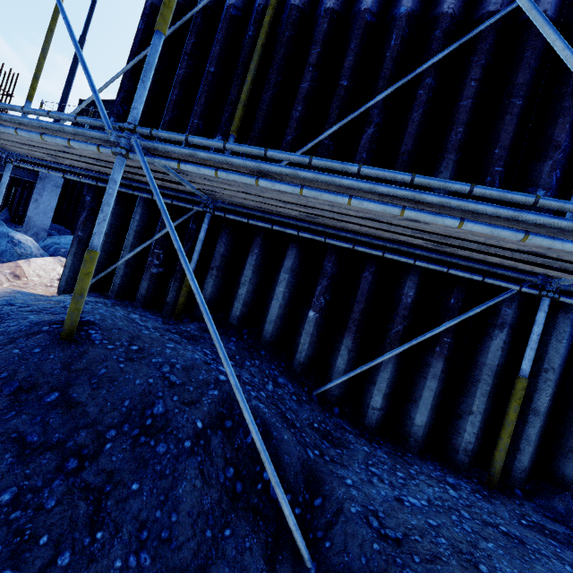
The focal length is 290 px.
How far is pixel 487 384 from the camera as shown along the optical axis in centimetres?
307

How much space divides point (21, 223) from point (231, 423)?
804 inches

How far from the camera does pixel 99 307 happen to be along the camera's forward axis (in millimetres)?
3494

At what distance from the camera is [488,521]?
2355 mm

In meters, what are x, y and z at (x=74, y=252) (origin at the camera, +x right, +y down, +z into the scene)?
(-3.39, -0.55, 4.59)

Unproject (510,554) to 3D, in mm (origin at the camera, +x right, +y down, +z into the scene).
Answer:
(1598, 1910, 2041)

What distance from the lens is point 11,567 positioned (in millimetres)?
1325

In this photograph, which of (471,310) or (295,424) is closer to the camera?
(295,424)

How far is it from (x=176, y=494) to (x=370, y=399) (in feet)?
7.49

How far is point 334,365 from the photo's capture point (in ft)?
11.5

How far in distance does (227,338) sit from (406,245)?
2.47m

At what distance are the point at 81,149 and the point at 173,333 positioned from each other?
2.44 metres

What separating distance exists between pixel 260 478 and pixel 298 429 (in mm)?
692

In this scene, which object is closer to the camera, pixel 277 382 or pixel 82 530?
pixel 82 530

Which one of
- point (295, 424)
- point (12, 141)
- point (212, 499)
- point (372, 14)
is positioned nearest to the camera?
point (212, 499)

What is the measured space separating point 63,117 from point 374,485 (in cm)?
427

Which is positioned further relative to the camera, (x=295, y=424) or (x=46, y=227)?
(x=46, y=227)

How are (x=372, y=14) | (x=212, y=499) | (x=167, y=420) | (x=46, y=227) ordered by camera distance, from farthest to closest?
(x=46, y=227) > (x=372, y=14) > (x=167, y=420) > (x=212, y=499)

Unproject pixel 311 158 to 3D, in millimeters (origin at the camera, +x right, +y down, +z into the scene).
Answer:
(174, -909, 2027)

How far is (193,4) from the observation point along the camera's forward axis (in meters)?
4.57

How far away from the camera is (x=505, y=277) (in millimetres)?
3146

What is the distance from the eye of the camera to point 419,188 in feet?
11.6

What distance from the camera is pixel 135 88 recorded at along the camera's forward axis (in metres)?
4.66
